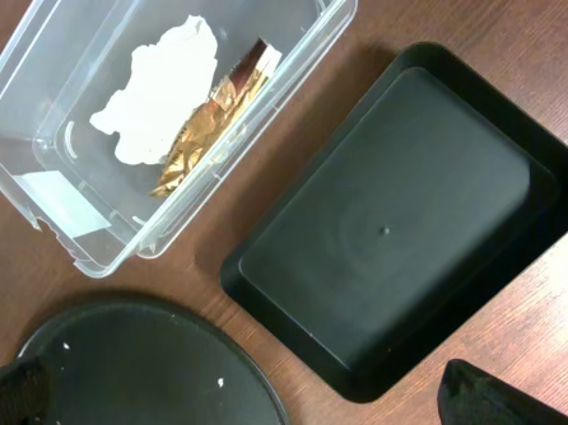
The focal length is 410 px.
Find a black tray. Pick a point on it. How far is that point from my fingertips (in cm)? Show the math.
Where the fingertips would meet: at (240, 379), depth ~ 9.5 cm
Black tray: at (441, 191), depth ~ 36.4 cm
Forward = object depth - fingertip depth = 36.4 - 9.5 = 26.9 cm
Right of the fingertips ~ 17.7 cm
Down from the fingertips ~ -6.7 cm
Straight-line distance = sqrt(forward**2 + right**2 + down**2) = sqrt(26.9**2 + 17.7**2 + (-6.7)**2) = 32.9 cm
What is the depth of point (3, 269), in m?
0.502
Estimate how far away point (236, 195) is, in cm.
41.5
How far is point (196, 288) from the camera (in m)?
0.441
